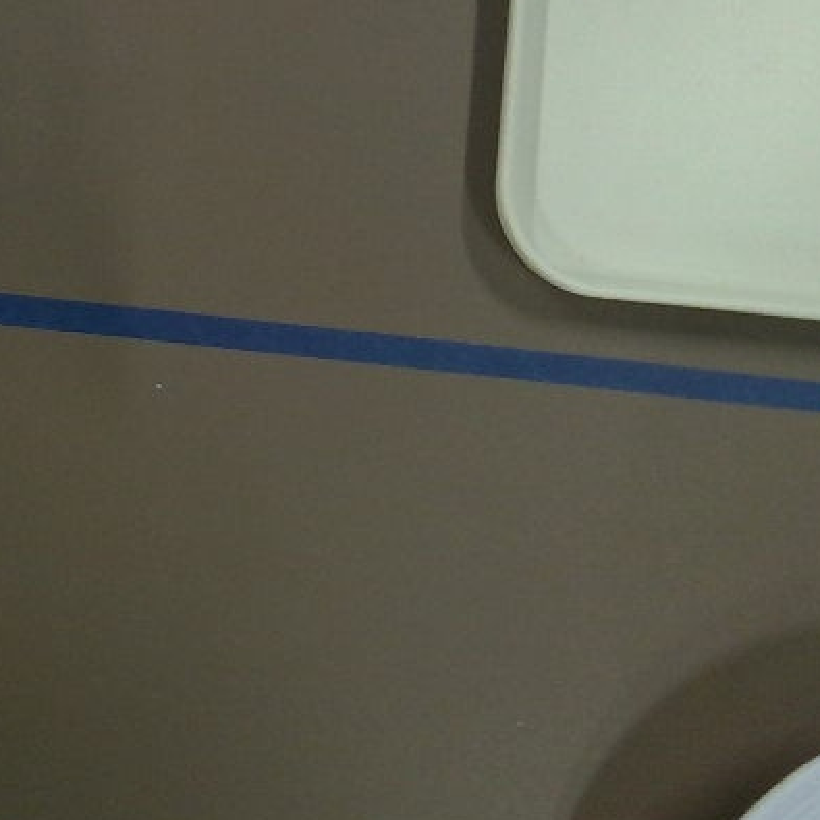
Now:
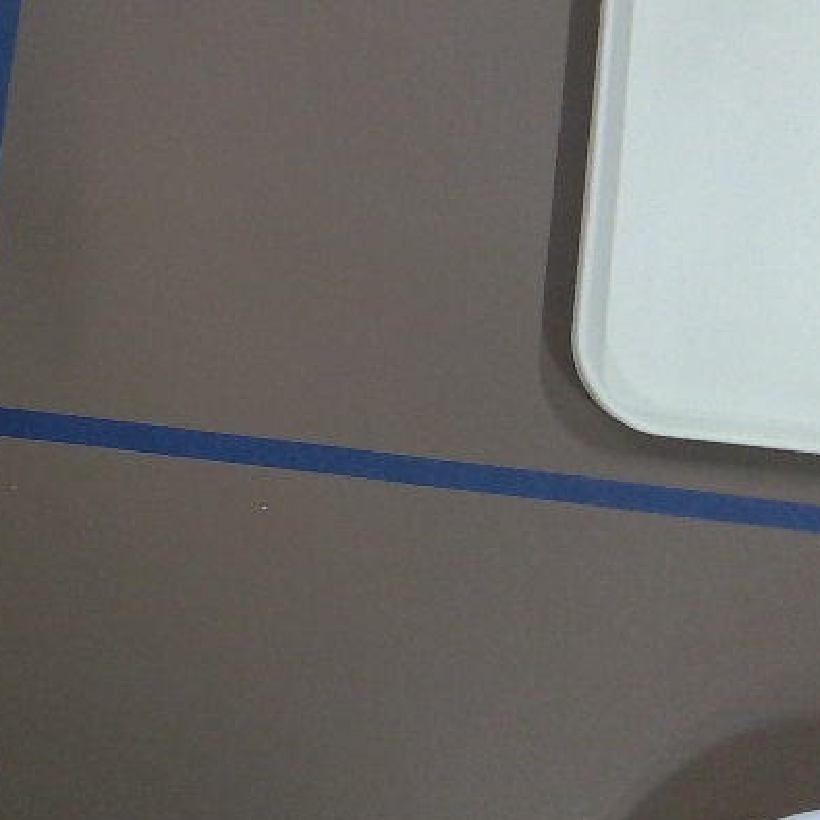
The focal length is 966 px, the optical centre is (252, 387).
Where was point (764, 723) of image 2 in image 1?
[713, 612]
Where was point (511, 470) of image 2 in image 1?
[433, 340]
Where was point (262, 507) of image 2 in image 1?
[156, 386]
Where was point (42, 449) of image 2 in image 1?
out of view
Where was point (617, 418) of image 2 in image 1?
[547, 279]
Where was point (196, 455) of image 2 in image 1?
[81, 330]
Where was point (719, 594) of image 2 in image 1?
[663, 473]
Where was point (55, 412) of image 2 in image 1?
out of view
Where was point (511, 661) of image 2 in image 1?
[434, 549]
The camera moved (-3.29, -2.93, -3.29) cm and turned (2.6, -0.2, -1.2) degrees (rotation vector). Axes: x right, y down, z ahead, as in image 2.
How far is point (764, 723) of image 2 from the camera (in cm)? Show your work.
In image 1: (713, 612)
Lens distortion: small
Without the rotation = (713, 612) rotated by (-2.6, 0.2, 1.2) degrees = (717, 669)
Shift in y = 669 - 723 = -54 px
Pixels from centre = 669 - 387 = 282 px
Depth = (focal length * move down - pixels from centre * move ahead) / shift = (966 * (-2.93) - 282 * (-3.29)) / (-54) = (-2830.38 - (-927.78)) / (-54) = -1902.6 / (-54) = 35.2 cm
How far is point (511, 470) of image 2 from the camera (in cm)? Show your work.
In image 1: (433, 340)
Lens distortion: small
Without the rotation = (433, 340) rotated by (-2.6, 0.2, 1.2) degrees = (437, 388)
Shift in y = 388 - 470 = -82 px
Pixels from centre = 388 - 387 = 1 px
Depth = (focal length * move down - pixels from centre * move ahead) / shift = (966 * (-2.93) - 1 * (-3.29)) / (-82) = (-2830.38 - (-3.29)) / (-82) = -2827.09 / (-82) = 34.5 cm
